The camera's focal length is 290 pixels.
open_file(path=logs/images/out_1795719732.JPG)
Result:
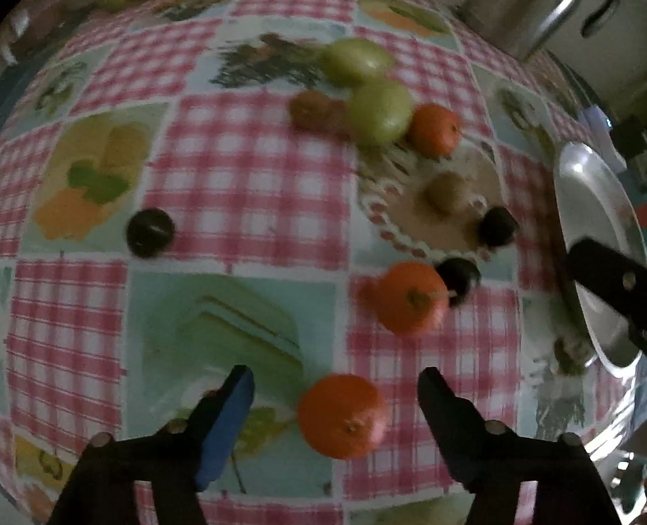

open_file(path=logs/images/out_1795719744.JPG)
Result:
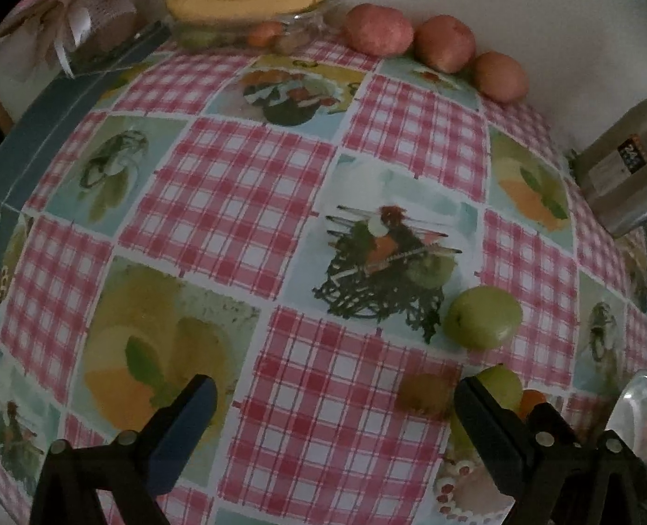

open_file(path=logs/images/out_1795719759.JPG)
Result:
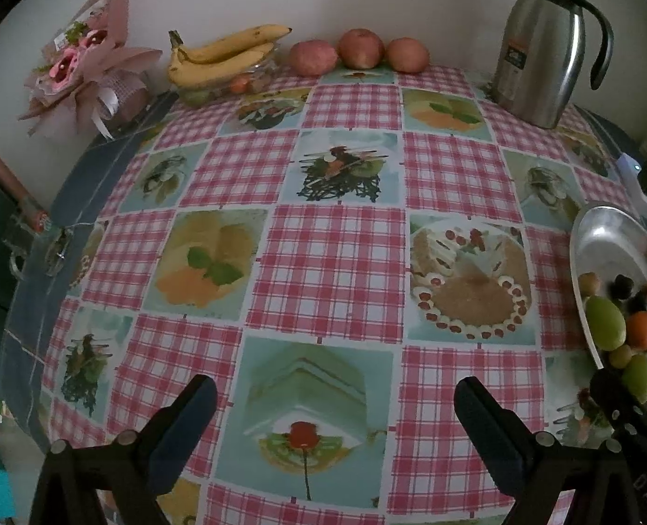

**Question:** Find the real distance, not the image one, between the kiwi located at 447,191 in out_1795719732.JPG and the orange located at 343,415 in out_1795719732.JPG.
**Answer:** 132 millimetres.

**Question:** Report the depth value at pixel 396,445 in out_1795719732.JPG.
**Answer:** 128 millimetres.

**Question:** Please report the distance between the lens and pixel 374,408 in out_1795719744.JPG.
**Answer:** 146 millimetres.

